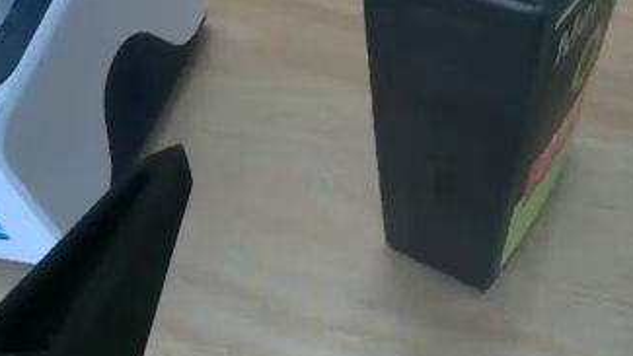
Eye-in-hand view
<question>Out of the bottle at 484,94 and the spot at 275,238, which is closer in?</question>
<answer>Looks like the bottle at 484,94.</answer>
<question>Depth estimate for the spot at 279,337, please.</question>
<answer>Roughly 18.1 centimetres from the viewpoint.</answer>
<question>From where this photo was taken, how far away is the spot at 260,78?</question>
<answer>Maybe 24.3 centimetres.</answer>
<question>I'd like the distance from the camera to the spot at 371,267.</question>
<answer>Maybe 19.1 centimetres.</answer>
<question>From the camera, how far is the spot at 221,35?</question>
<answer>About 25.9 centimetres from the camera.</answer>
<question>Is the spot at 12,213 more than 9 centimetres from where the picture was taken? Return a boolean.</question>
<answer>True</answer>
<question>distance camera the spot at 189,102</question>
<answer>Looks like 23.9 centimetres.</answer>
